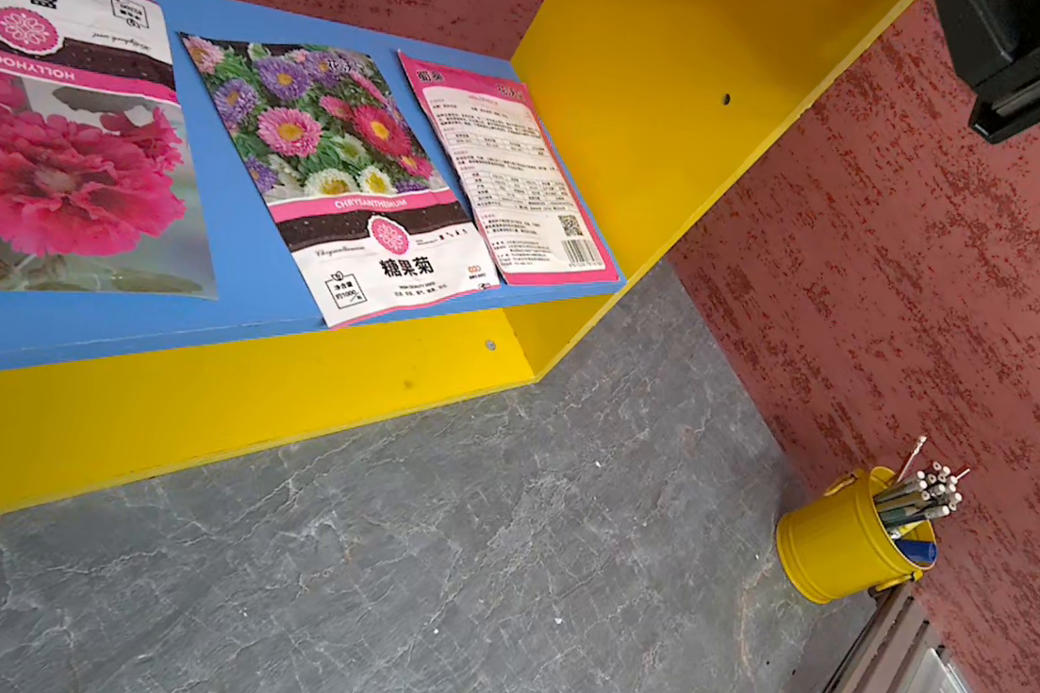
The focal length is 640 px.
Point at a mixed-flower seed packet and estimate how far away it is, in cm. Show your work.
Pixel: (373, 223)
Edge pixels: (281, 45), (417, 306)
Size in pixels = √((417 - 281)² + (306 - 45)²) = 294 px
True size ≈ 16.8 cm
Distance = focal length · true size / size in pixels = 640 · 16.8 / 294 = 36.6 cm
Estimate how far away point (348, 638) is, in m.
0.378
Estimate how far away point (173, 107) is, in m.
0.304
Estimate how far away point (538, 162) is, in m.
0.458
